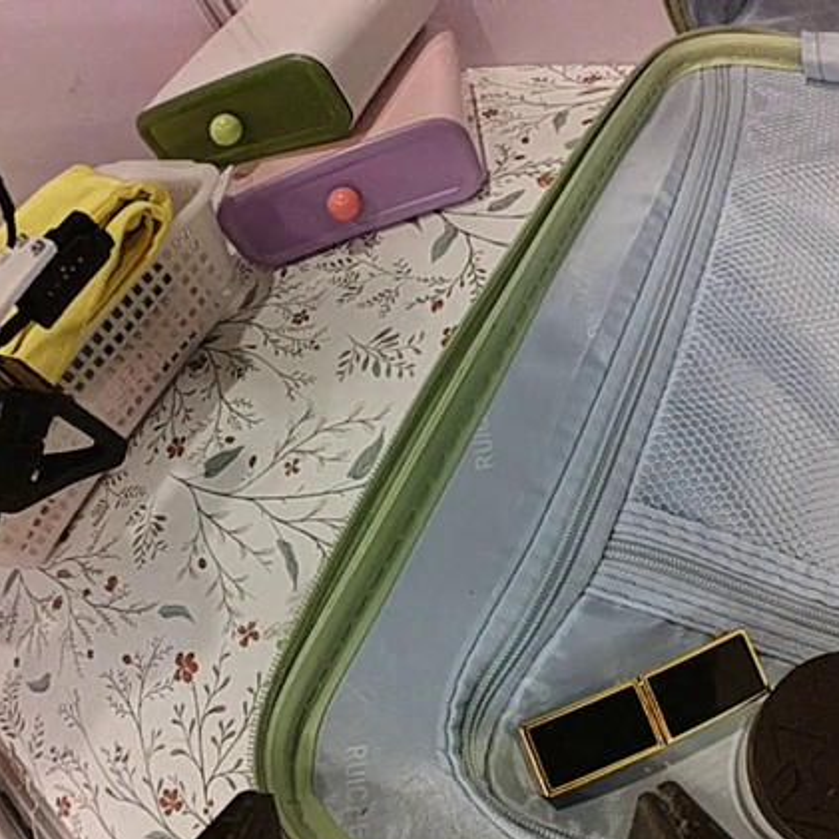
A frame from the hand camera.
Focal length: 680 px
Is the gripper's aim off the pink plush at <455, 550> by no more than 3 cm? pink plush not visible
